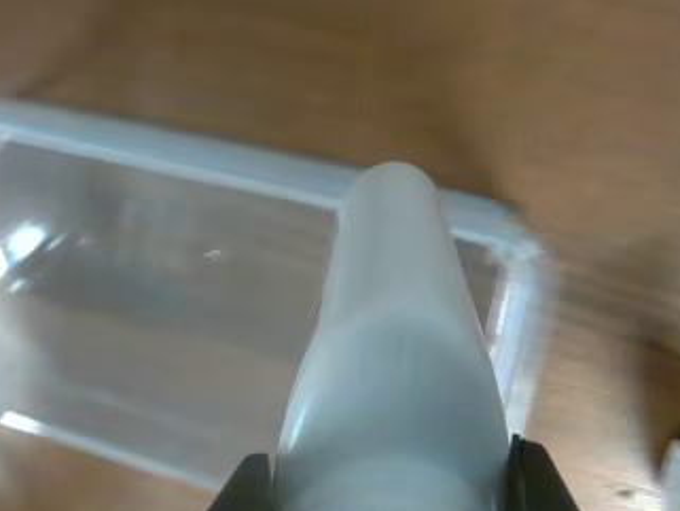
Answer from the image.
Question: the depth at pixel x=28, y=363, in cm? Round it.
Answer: I'd say 43 cm.

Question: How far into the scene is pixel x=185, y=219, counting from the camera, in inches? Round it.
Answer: 15 in, roughly.

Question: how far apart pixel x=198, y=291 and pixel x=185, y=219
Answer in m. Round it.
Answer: Around 0.04 m.

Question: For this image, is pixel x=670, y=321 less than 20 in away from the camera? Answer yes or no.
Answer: yes

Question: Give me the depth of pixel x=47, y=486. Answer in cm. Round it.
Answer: Its depth is about 45 cm.

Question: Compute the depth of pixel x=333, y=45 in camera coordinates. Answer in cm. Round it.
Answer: Roughly 33 cm.

